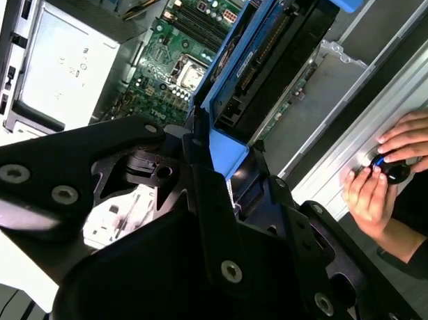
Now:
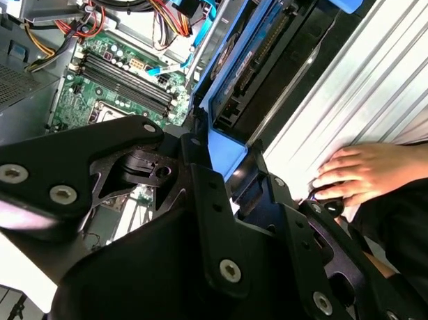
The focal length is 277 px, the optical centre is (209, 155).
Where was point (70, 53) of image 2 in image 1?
[163, 4]
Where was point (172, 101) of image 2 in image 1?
hidden
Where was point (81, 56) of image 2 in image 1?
[179, 3]
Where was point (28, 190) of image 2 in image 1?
on the gripper
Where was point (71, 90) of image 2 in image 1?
[160, 40]
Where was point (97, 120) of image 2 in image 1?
[180, 75]
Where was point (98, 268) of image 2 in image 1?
on the gripper
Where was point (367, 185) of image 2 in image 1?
out of view
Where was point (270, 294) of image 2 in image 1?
on the gripper
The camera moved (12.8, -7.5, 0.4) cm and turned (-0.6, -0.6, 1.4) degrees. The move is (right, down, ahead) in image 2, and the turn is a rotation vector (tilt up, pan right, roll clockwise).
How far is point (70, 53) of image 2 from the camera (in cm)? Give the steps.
Same point in image 1: (163, 4)
Lens distortion: small
Without the rotation = (163, 4) rotated by (0.6, 0.6, -1.4) degrees = (162, 2)
Shift in x = 162 - 70 = 92 px
Pixels from centre = 162 - 209 = -47 px
Depth = (focal length * move right - pixels from centre * move ahead) / shift = (277 * 12.8 - (-47) * 0.4) / 92 = (3545.6 - (-18.8)) / 92 = 3564.4 / 92 = 38.7 cm
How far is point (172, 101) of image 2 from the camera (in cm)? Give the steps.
Same point in image 1: hidden, so can't triangulate
Depth ~ 40.3 cm
